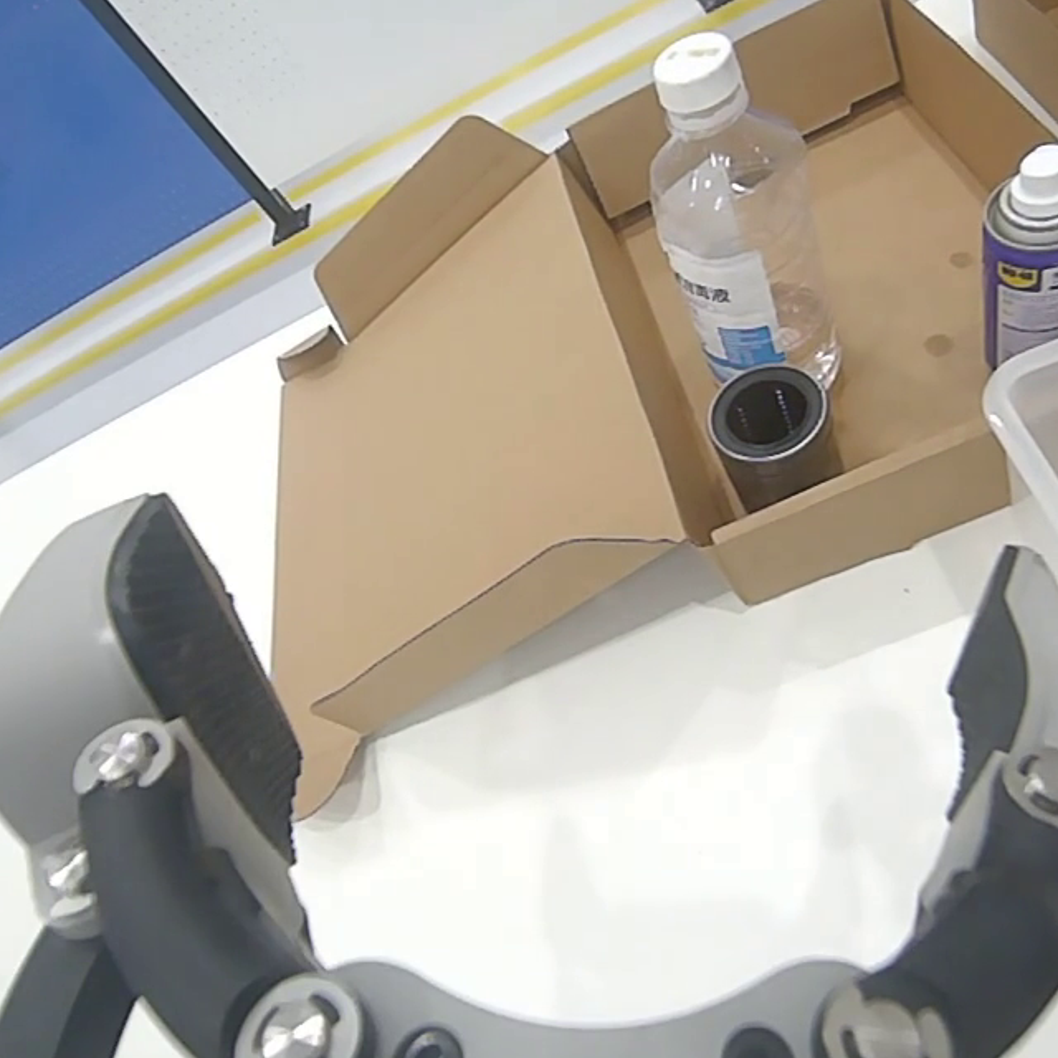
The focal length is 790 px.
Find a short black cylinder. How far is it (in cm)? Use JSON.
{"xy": [774, 438], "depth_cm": 35.2}
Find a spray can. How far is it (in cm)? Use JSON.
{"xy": [1045, 227], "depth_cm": 28.8}
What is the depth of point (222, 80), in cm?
219.8
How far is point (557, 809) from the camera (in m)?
0.356
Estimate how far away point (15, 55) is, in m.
2.036
